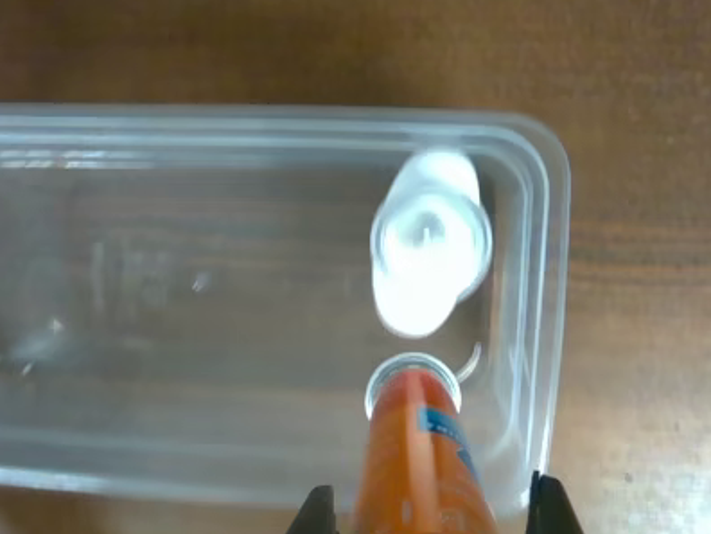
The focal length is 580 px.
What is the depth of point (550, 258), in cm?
28.1
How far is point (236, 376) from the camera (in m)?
0.307
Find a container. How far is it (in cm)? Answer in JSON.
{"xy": [105, 331], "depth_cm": 30.9}
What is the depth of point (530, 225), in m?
0.280
